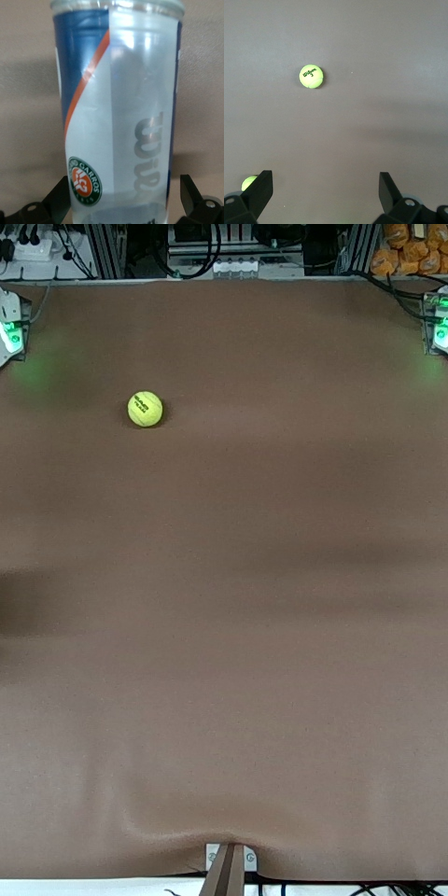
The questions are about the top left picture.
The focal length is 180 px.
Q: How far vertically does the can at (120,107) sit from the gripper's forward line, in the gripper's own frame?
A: up 0.070 meters
